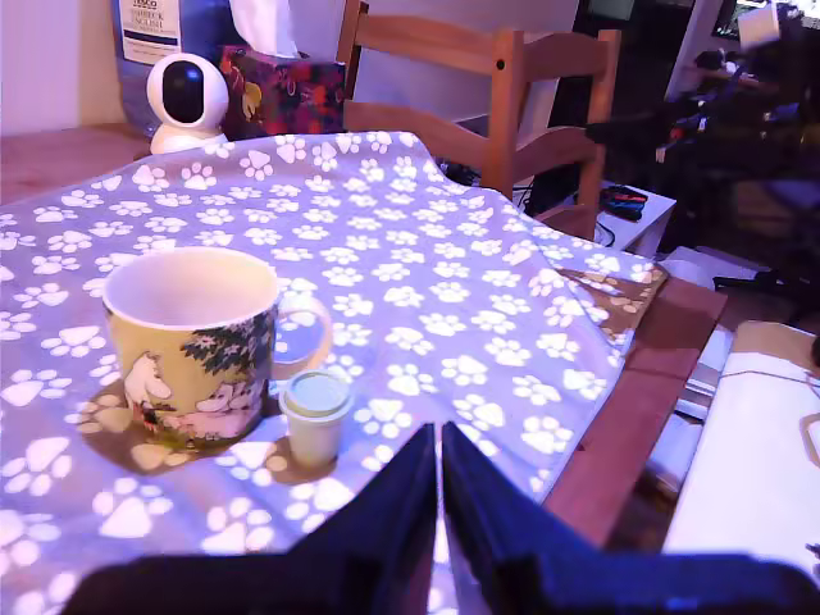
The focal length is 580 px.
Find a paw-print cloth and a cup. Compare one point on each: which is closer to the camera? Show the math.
Paw-print cloth: pixel (488, 320), depth ≈ 44.9 cm
Cup: pixel (195, 313), depth ≈ 33.2 cm
Depths: 33.2 < 44.9
Closer: cup
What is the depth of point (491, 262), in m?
0.542
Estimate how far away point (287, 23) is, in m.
0.638
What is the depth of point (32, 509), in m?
0.253
